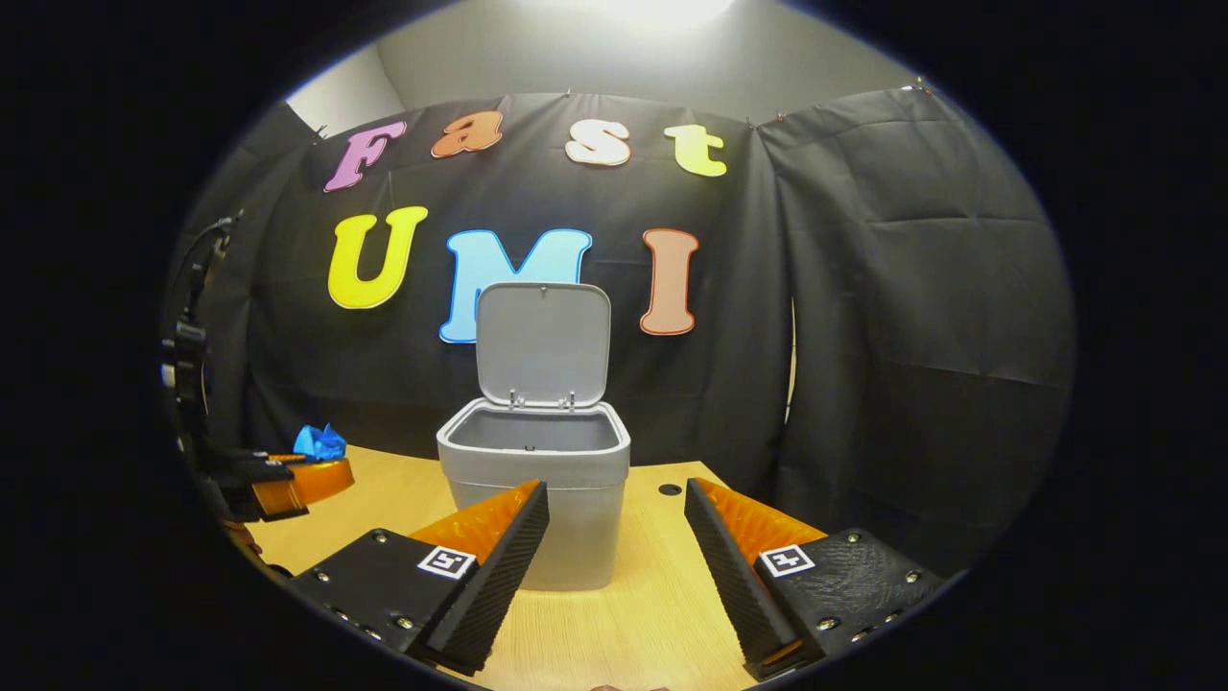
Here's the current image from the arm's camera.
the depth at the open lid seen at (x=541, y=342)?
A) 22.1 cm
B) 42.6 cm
B)
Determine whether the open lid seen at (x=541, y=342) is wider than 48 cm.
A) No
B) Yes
A)
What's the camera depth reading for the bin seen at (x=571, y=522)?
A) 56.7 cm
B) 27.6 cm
B)
